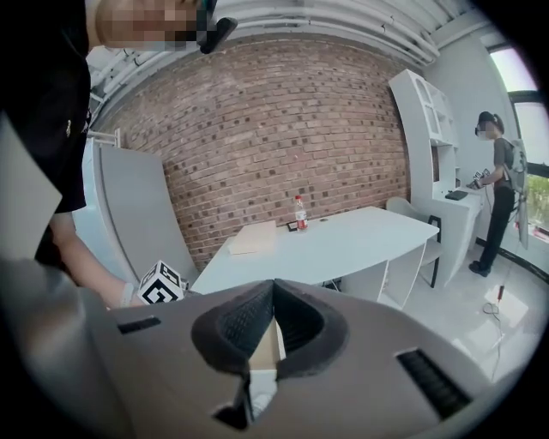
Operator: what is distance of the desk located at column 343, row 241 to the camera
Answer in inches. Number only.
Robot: 23.2
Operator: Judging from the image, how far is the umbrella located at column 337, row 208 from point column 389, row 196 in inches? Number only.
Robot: Can't see any umbrella.
